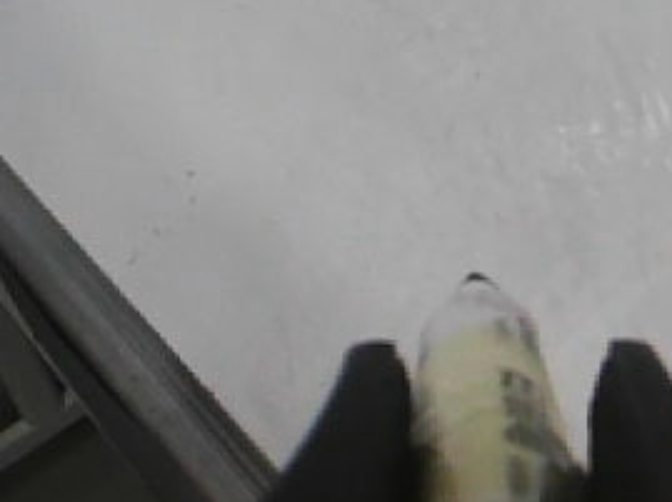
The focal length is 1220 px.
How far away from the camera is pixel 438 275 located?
294 millimetres

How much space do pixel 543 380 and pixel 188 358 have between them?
0.245 meters

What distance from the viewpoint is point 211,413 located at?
1.111 feet

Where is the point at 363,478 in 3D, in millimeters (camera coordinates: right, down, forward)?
(2, 16, 91)

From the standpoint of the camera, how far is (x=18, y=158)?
1.331ft

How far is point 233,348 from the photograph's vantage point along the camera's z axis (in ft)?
1.104

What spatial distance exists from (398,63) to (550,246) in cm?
6.6

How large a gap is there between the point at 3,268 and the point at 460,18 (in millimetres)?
208

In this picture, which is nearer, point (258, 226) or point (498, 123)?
point (498, 123)

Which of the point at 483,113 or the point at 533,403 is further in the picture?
the point at 483,113

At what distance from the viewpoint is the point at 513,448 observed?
9.7cm

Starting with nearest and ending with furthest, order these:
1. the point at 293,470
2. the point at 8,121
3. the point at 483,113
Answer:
the point at 293,470, the point at 483,113, the point at 8,121

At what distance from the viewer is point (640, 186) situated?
260 mm

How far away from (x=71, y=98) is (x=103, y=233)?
0.155 ft

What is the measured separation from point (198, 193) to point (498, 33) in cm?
10.5

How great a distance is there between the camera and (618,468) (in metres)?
0.090

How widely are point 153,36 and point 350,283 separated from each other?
109 mm

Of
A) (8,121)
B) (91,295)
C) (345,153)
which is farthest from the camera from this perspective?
(8,121)

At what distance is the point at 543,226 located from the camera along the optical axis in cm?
27.6

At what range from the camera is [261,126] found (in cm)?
33.7

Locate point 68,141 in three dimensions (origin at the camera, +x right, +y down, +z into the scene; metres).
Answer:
(-0.081, -0.034, 0.391)

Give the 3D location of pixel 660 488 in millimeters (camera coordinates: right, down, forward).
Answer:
(23, 17, 86)

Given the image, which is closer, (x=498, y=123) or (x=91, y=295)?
(x=498, y=123)
